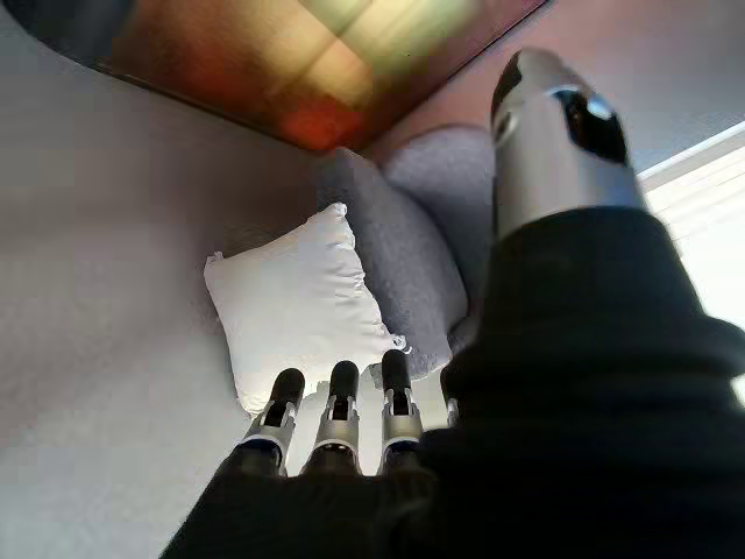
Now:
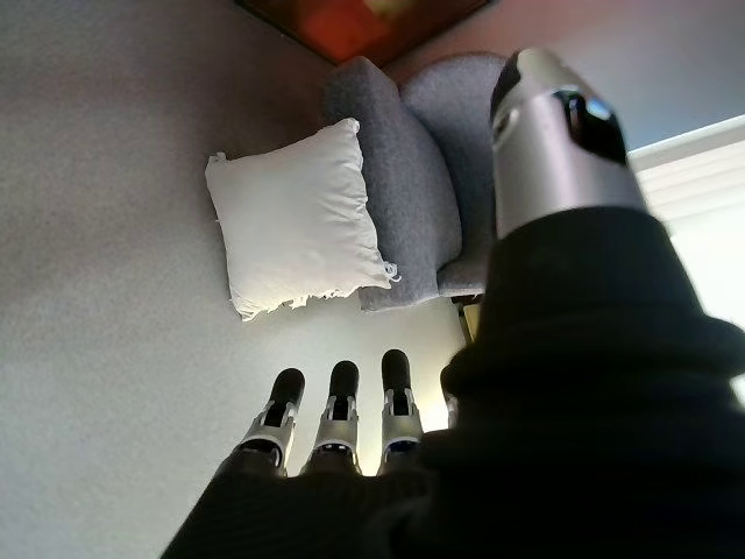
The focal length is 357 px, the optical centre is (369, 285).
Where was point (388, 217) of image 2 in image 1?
[387, 289]
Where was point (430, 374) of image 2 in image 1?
hidden
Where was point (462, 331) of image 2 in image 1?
hidden
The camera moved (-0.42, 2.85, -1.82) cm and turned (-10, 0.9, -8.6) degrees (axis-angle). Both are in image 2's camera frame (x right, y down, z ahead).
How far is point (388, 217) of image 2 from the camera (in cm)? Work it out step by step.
Match in image 1: (387, 289)
Lens distortion: small
With the camera's turn undone = (387, 289) rotated by (10, -0.9, 8.6) degrees = (385, 229)
Shift in y = 229 − 217 = 12 px
Pixels from centre = 229 − 285 = -56 px
Depth = (focal length × move down − pixels from centre × move ahead) ÷ shift = (357 × 2.85 − (-56) × (-1.82)) ÷ 12 = (1017.45 − 101.92) ÷ 12 = 915.53 ÷ 12 = 76.3 cm
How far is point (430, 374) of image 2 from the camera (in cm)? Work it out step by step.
Match in image 1: hidden, so can't triangulate
Depth ≈ 145.1 cm
